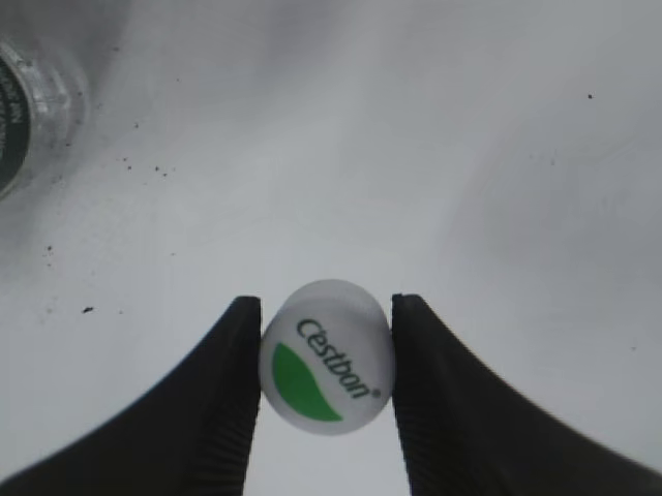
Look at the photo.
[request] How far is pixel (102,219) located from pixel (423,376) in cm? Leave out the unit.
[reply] 14.0
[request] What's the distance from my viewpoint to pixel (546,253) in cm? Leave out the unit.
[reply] 18.3
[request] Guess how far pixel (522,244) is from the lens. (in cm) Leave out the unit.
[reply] 18.2
